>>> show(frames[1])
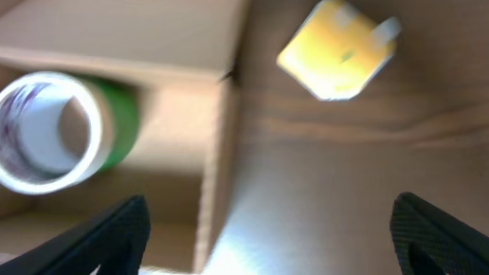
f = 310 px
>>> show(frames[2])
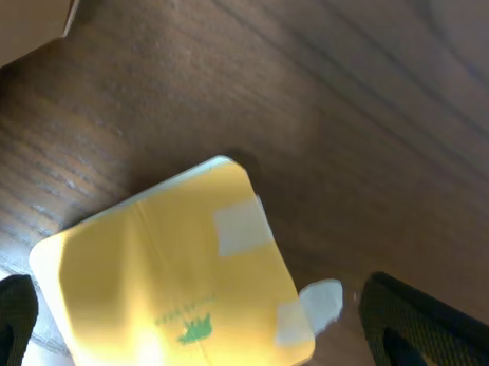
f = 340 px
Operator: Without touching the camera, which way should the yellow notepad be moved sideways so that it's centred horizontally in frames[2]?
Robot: Right
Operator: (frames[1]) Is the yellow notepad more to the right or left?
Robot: Right
